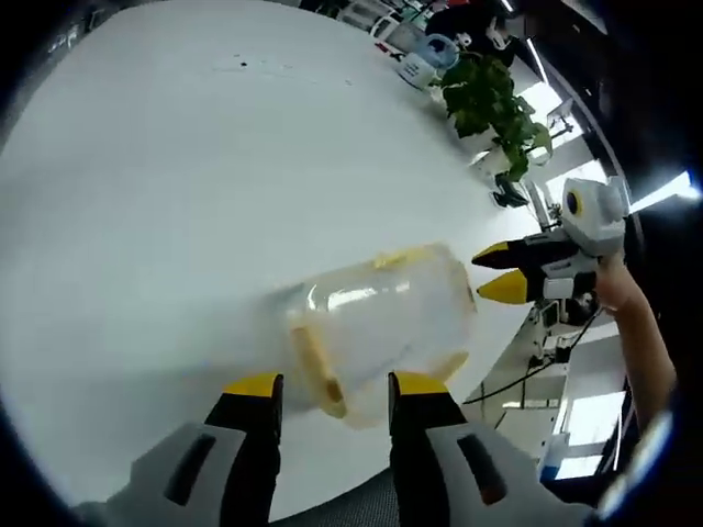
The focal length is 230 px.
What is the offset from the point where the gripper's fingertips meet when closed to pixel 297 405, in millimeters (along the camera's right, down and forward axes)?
(-42, 70, 48)

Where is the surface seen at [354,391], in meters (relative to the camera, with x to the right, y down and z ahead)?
(0.006, 0.120, 0.201)

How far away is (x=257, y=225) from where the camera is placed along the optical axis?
7.71 inches

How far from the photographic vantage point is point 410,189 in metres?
0.33

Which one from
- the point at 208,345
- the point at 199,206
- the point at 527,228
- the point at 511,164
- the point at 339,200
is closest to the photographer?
the point at 208,345

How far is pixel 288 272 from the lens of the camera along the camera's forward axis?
7.92 inches

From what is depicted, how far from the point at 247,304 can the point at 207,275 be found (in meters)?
0.04

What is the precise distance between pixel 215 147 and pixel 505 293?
319mm

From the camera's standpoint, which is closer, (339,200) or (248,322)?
(248,322)

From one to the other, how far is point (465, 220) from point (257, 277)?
39.1cm

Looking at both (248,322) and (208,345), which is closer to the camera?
(208,345)

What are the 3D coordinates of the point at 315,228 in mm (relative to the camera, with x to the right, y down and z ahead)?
(-32, -37, 227)

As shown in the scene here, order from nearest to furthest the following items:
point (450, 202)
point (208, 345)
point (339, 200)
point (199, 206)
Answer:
point (208, 345) < point (199, 206) < point (339, 200) < point (450, 202)

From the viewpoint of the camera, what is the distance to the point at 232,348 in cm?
15.9

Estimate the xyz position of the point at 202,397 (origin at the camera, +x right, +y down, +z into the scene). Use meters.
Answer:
(-0.114, 0.103, 0.134)

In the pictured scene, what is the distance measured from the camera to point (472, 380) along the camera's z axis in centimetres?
31.0

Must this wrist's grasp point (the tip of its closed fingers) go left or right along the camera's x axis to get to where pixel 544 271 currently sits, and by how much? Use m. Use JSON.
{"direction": "right", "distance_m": 0.188}

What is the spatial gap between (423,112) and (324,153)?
0.40 meters

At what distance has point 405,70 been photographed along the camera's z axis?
1.666ft

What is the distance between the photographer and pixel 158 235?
0.475 feet

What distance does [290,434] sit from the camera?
0.16 meters

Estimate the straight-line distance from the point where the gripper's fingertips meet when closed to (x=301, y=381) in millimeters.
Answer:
84

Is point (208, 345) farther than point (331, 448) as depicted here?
No

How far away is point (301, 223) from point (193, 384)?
175 mm

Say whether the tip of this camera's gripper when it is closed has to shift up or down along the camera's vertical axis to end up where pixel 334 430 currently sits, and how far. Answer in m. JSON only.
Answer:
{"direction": "down", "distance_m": 0.106}

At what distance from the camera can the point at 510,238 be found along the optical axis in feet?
1.83
